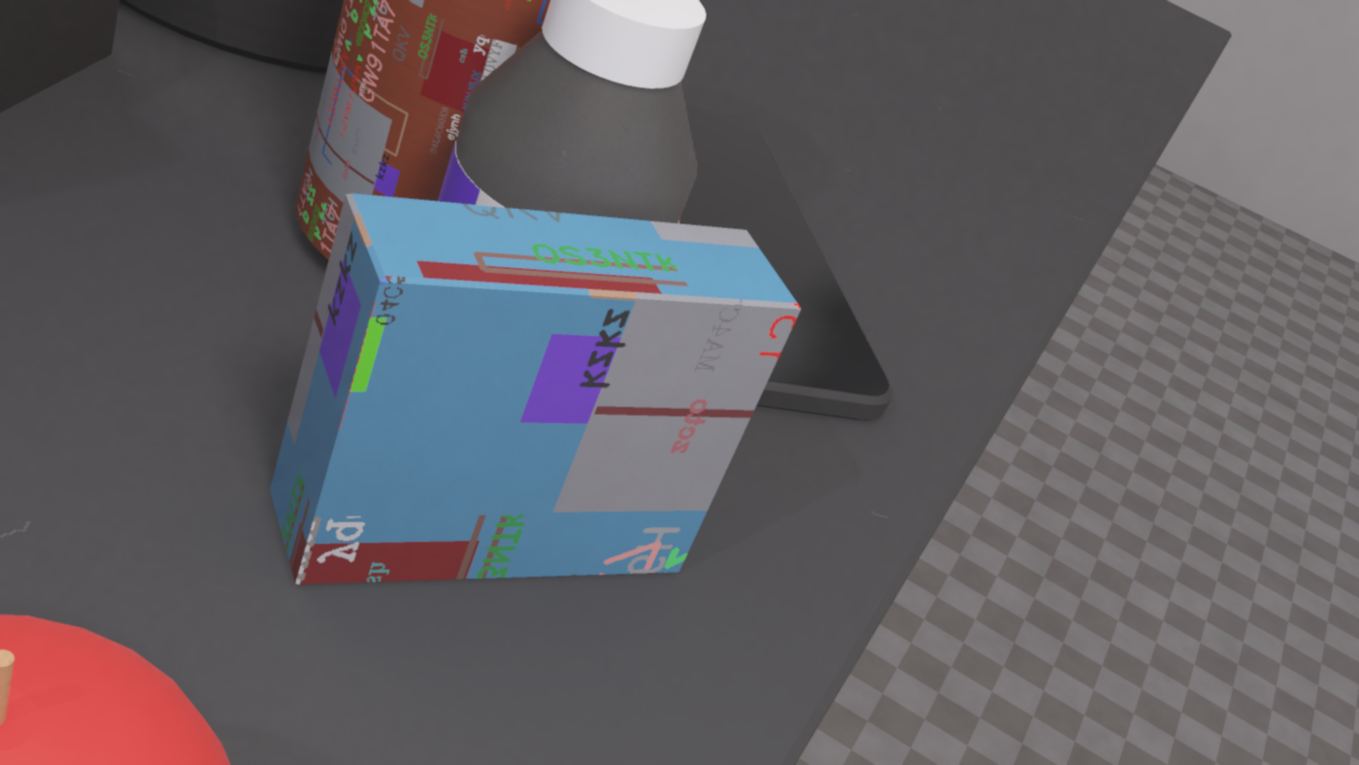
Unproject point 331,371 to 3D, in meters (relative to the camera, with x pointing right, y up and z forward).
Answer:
(-0.063, 0.002, 0.282)

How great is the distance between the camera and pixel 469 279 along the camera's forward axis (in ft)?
0.879

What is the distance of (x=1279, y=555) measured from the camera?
215.0cm

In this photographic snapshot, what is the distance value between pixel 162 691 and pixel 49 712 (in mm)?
18

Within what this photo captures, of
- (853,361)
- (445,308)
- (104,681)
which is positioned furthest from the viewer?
(853,361)

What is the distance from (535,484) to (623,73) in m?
0.082

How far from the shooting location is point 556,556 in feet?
1.052

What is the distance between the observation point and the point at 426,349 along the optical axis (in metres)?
0.273

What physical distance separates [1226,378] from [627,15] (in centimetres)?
241.9

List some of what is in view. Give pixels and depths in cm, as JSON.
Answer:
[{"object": "box", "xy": [519, 392], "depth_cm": 28.7}]

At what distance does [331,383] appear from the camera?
0.924 ft

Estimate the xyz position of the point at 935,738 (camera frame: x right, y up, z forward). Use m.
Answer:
(0.265, -0.368, 1.619)

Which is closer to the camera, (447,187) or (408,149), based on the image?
(447,187)

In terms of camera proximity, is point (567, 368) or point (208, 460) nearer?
point (567, 368)

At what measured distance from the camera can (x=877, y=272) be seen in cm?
48.7

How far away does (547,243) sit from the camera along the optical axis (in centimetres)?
28.7

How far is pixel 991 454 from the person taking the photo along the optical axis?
2.104m

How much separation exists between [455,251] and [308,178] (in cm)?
12.3
